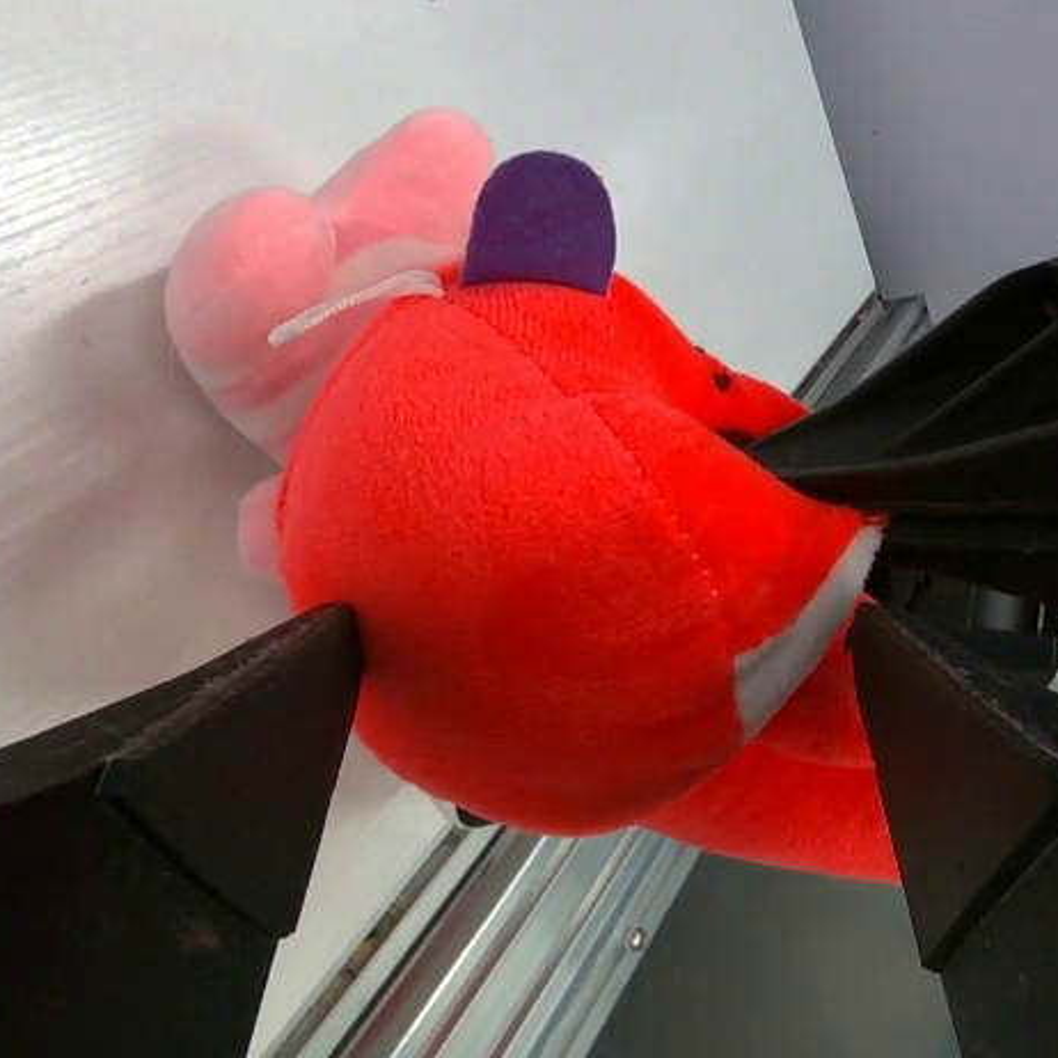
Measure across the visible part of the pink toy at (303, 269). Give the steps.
True size ≈ 9.6 cm
Edge pixels: (202, 386), (442, 110)
Size in the image = sqrt((442 - 202)^2 + (386 - 110)^2) = 366 px
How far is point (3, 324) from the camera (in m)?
0.211
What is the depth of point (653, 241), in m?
0.412
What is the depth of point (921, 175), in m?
0.594
